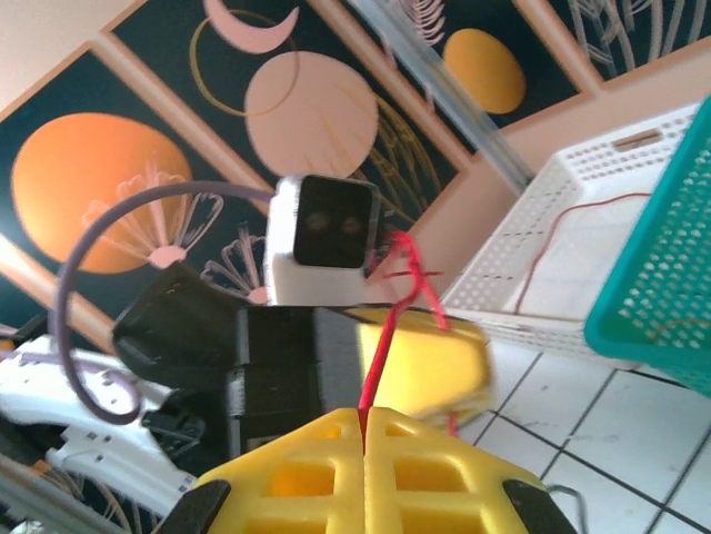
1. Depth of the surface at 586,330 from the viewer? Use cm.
It's about 35.0 cm away.
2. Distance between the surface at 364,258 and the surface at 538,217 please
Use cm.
roughly 54.9 cm
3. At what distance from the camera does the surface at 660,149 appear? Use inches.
Roughly 22.3 in.
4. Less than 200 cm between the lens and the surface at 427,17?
Yes.
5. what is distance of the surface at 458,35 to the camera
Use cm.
It's 78.7 cm away.
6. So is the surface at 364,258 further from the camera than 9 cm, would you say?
Yes.
